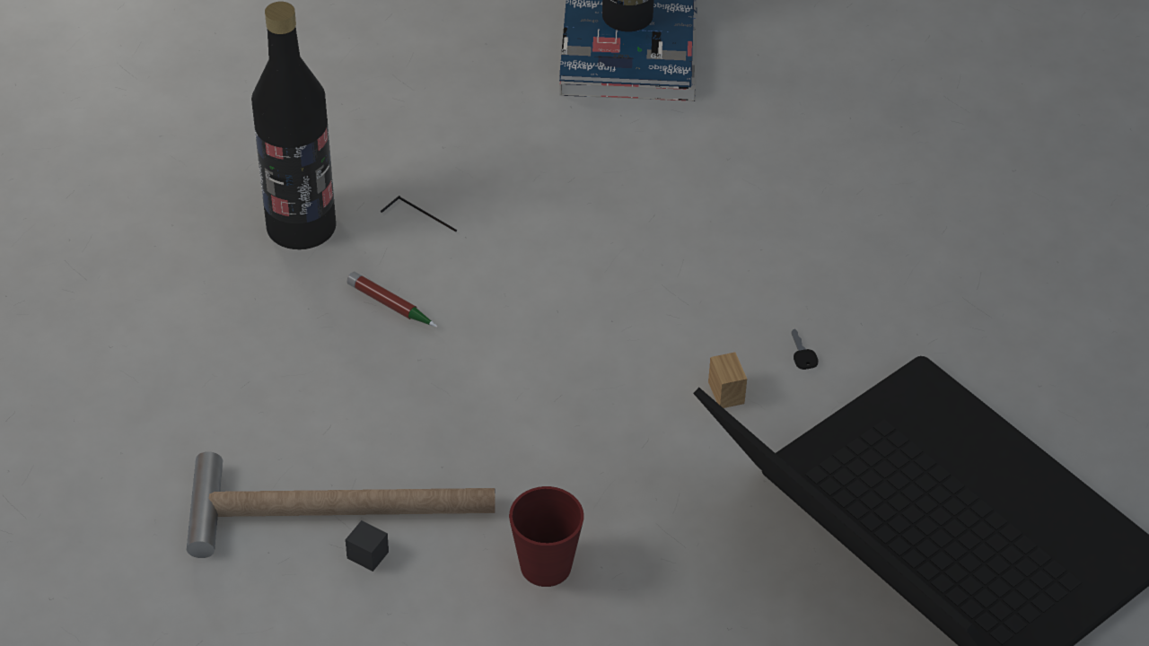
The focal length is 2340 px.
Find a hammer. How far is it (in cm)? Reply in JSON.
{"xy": [311, 502], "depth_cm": 226.4}
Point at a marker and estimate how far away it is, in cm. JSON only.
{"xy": [387, 298], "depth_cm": 246.0}
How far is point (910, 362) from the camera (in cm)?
241.3
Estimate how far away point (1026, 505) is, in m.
2.29
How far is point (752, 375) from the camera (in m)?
2.41
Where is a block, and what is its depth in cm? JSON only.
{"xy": [367, 545], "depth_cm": 222.1}
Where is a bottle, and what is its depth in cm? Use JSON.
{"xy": [293, 140], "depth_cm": 240.7}
